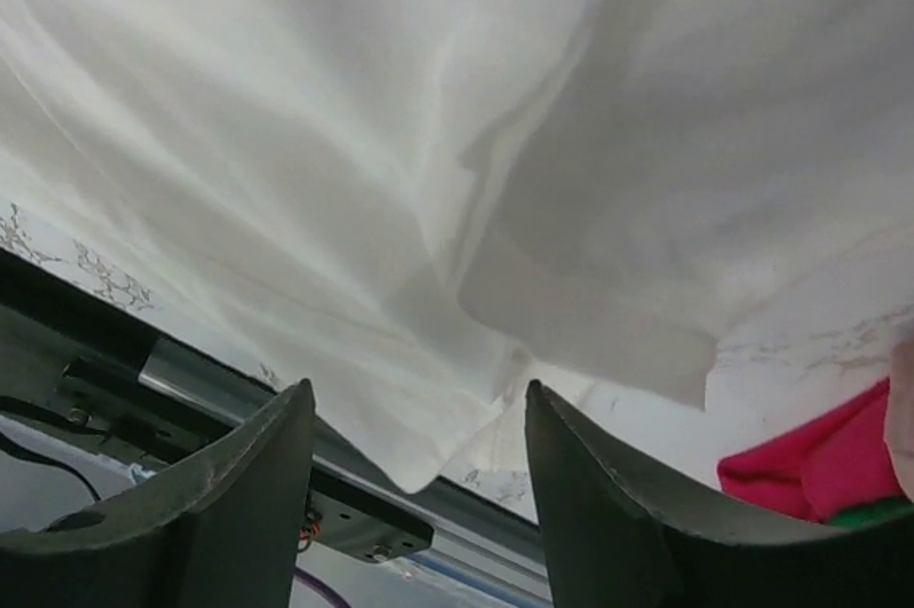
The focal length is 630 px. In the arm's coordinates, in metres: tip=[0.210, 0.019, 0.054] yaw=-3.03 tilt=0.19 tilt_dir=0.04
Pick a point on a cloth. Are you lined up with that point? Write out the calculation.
Cloth: at (826, 467)
Where the gripper would land: (437, 318)
Error right in the image ≈ 0.126 m
Error up in the image ≈ -0.056 m
Image right, in the arm's axes = (cos(yaw), sin(yaw)) = (cos(-3.03), sin(-3.03)) = (-0.994, -0.111)
Image up, in the arm's axes = (-sin(yaw), cos(yaw)) = (0.111, -0.994)
Move = error right × image right + error up × image up = 0.126 × (-0.994, -0.111) + (-0.056) × (0.111, -0.994) = (-0.131, 0.042) m
New position = tip + move = (0.210, 0.019) + (-0.131, 0.042) = (0.079, 0.061) m
Length of the move = √((-0.131)² + 0.042²) = 0.138 m
Lined up (within 0.02 m)? 0.138 ≥ 0.02, so no
